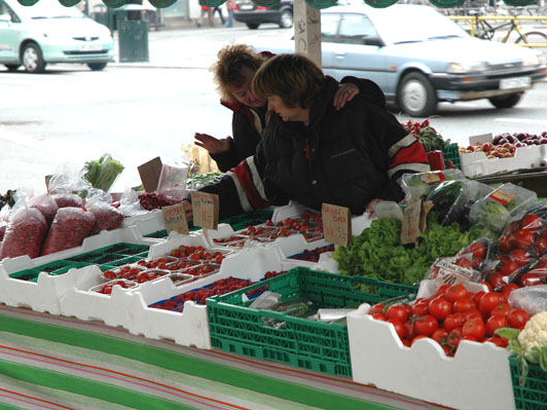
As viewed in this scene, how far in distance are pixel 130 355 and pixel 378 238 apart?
3.43ft

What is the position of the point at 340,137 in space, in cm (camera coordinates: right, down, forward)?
(31, -32, 358)

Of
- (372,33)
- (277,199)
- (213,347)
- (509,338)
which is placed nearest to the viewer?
(509,338)

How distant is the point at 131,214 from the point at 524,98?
418 inches

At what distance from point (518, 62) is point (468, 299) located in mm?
9940

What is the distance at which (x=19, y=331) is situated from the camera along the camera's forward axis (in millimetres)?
3284

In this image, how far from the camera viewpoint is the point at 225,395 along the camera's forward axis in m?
2.64

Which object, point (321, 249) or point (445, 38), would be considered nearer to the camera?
point (321, 249)

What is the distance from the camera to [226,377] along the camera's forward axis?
2.62 meters

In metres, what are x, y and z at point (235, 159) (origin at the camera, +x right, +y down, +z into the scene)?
(-0.22, -0.27, 4.54)

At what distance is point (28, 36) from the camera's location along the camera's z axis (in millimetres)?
18117

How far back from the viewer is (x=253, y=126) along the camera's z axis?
4.43 meters

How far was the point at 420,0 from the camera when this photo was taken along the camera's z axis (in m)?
27.7

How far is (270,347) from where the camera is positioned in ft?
7.83

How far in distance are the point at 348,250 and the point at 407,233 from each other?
23 centimetres

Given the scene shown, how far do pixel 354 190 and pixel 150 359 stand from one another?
1323mm

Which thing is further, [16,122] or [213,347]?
[16,122]

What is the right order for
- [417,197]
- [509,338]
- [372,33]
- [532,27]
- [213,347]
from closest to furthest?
[509,338] < [213,347] < [417,197] < [372,33] < [532,27]

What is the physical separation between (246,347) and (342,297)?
471 millimetres

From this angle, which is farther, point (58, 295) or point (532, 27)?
point (532, 27)

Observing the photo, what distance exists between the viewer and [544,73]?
11624 mm

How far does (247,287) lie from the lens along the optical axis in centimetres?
271

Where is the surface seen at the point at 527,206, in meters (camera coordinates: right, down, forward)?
(0.94, 0.00, 2.83)
